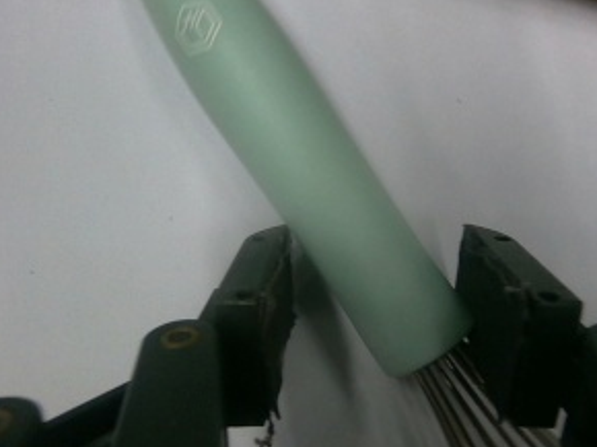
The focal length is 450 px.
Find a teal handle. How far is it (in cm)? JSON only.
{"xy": [256, 91], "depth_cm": 10.4}
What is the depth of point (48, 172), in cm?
11.1
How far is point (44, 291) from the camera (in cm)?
10.8
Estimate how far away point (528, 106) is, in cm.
12.2
